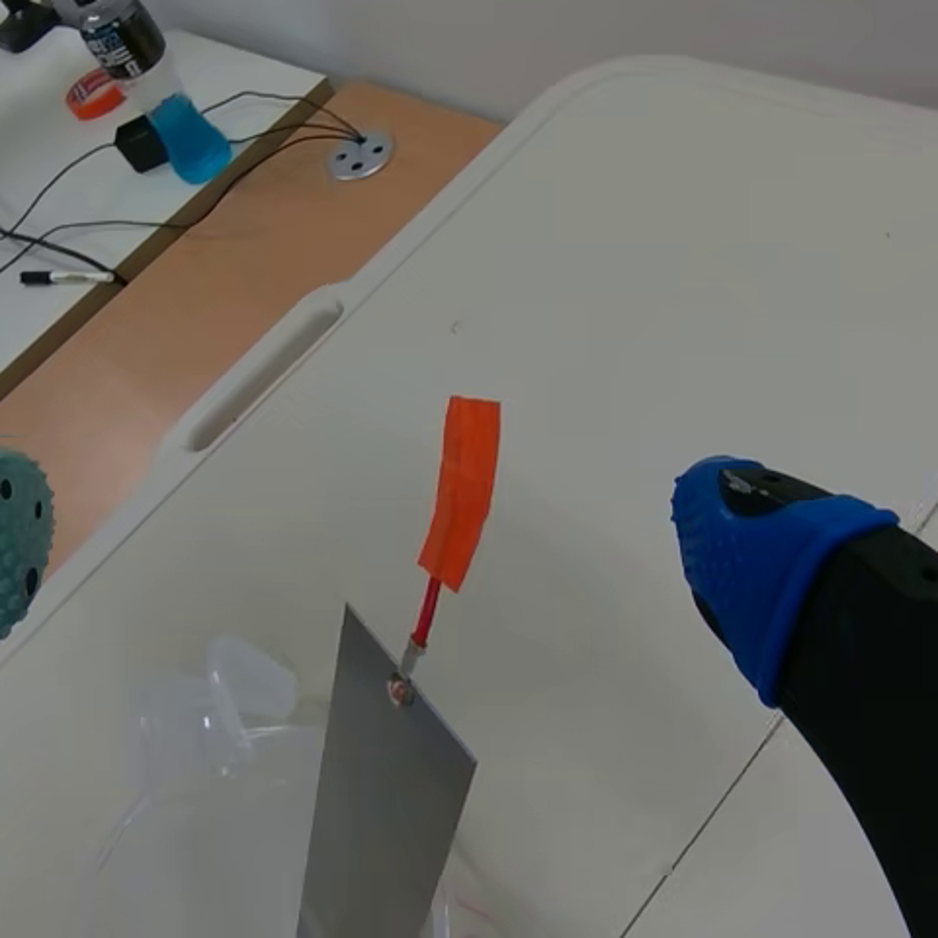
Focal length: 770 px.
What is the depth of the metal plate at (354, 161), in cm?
81.5
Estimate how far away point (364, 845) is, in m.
0.17
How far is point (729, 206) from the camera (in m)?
0.34
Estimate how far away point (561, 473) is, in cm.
30.2
